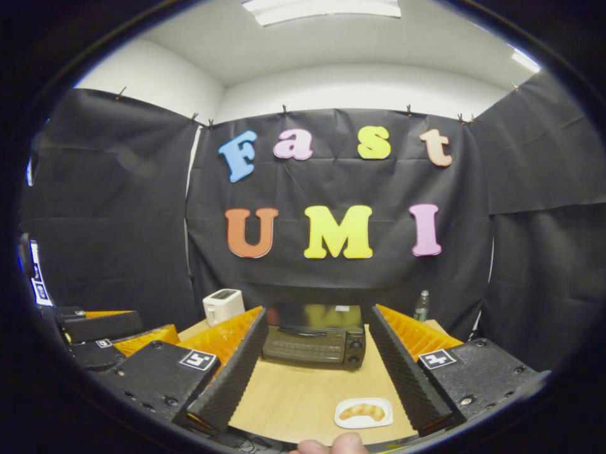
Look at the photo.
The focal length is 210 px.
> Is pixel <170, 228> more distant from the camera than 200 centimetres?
nope
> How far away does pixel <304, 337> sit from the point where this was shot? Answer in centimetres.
51.5 centimetres
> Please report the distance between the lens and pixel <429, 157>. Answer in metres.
0.970 metres
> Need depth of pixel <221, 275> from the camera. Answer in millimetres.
1076 millimetres
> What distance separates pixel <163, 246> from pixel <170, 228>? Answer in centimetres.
12.5 centimetres
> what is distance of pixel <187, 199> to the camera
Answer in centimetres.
106.4 centimetres
